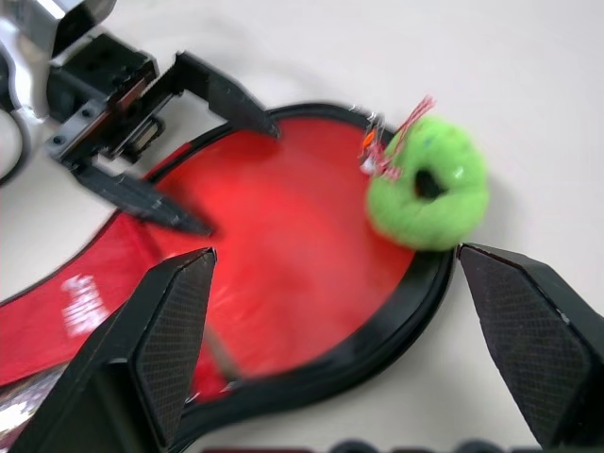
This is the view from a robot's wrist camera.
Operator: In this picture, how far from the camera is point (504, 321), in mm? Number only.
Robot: 82
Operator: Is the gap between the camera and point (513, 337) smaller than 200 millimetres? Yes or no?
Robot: Yes.
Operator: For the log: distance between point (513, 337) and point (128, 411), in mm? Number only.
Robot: 76
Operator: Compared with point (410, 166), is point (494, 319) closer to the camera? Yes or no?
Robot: Yes.
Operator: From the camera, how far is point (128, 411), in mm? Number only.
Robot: 62
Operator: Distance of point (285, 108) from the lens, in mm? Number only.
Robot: 246
